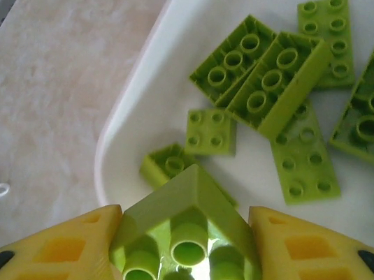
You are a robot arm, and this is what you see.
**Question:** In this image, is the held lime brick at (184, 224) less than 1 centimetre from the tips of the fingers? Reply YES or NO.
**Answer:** NO

